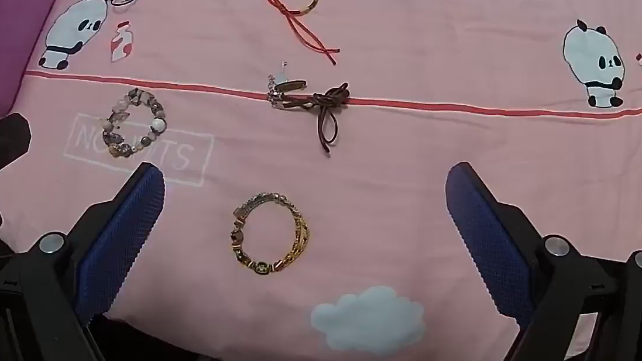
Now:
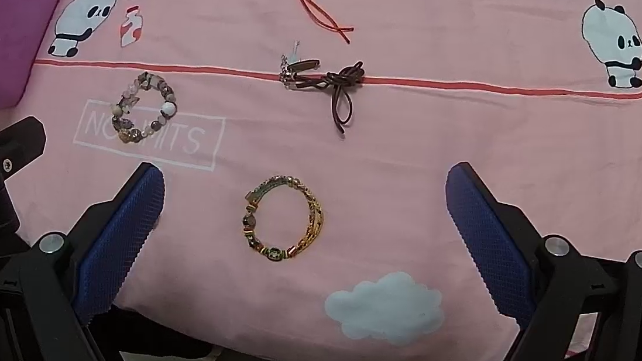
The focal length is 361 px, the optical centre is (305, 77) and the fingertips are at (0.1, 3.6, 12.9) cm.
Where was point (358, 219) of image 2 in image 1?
[342, 236]
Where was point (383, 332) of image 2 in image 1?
[366, 344]
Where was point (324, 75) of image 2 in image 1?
[310, 96]
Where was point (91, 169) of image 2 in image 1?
[81, 182]
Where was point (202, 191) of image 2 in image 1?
[191, 205]
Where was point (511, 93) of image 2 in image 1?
[492, 114]
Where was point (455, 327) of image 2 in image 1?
[436, 339]
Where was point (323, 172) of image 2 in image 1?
[308, 190]
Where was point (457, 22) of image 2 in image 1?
[441, 44]
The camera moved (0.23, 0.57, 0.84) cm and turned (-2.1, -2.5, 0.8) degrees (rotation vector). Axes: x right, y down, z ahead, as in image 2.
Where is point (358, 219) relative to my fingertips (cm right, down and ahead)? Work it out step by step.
In image 1: (342, 236)
Lens distortion: small
Corrected for the turn = (342, 236) rotated by (2.1, 2.5, -0.8) degrees = (359, 221)
Shift in y = 221 - 219 = 2 px, too small to triangulate
Depth ≈ 22.9 cm
Right of the camera ≈ 3.6 cm
Down from the camera ≈ 9.7 cm
From the fingertips = (right, down, depth) - fingertips = (3.6, 9.7, 22.9) - (0.1, 3.6, 12.9) = (3.5, 6.1, 10.0) cm
Between the fingers? no
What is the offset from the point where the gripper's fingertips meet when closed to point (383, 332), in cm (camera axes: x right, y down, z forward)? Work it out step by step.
In image 1: (366, 344)
Lens distortion: too large to triangulate
Depth ≈ 19.2 cm
Right of the camera ≈ 5.2 cm
Down from the camera ≈ 17.0 cm
From the fingertips = (right, down, depth) - fingertips = (5.2, 17.0, 19.2) - (0.1, 3.6, 12.9) = (5.1, 13.4, 6.3) cm
Between the fingers? no
